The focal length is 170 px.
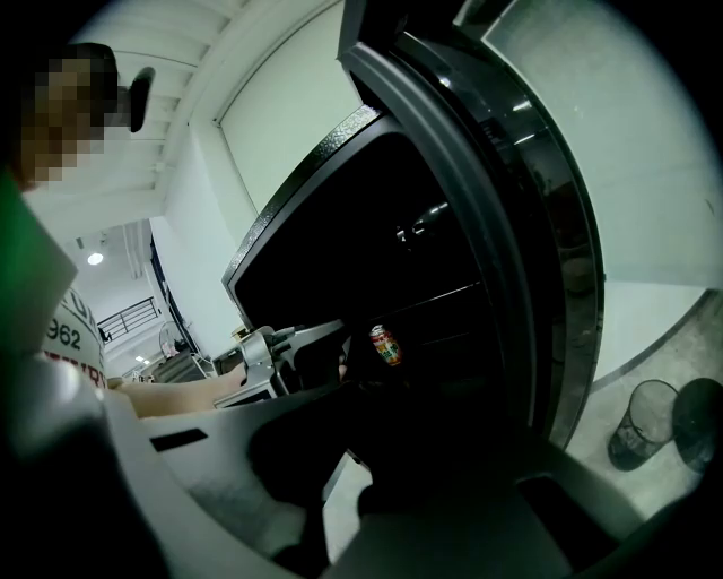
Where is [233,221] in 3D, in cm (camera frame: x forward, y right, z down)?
(74.1, -69.7, -37.9)

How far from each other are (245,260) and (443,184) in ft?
0.76

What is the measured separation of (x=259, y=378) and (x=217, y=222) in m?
1.05

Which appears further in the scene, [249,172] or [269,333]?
[249,172]

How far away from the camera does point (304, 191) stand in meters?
0.13

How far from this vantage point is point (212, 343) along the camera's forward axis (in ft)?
4.40

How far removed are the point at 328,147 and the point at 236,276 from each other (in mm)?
215

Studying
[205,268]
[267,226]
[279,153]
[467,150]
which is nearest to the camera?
[467,150]

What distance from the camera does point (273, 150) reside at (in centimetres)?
66.6

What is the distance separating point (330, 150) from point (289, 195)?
55 mm

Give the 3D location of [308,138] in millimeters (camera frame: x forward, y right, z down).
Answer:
(589, -246, -685)

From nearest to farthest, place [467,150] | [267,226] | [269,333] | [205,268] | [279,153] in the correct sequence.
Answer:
1. [467,150]
2. [267,226]
3. [269,333]
4. [279,153]
5. [205,268]

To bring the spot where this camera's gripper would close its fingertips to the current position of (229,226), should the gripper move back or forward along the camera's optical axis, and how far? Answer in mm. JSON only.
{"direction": "forward", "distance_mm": 613}

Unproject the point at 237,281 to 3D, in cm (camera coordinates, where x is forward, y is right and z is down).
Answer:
(22.4, -19.1, -1.7)

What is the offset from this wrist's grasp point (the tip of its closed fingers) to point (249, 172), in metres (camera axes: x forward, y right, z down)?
(0.664, -0.670, -0.758)

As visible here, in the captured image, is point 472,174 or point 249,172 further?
point 249,172

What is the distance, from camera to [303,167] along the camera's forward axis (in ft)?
0.40

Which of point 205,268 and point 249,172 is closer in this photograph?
point 249,172

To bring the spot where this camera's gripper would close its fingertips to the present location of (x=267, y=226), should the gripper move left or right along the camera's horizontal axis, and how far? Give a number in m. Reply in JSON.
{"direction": "left", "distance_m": 0.096}

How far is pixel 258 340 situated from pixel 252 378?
41 millimetres

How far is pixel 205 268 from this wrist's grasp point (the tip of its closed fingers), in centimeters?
141.1

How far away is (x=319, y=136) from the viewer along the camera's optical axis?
1.874ft

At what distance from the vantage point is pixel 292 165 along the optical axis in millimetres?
667

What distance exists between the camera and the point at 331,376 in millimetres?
182

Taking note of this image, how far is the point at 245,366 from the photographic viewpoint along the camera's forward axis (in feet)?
0.47

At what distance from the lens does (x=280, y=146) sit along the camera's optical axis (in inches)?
25.41

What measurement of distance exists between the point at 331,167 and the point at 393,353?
15.44 inches
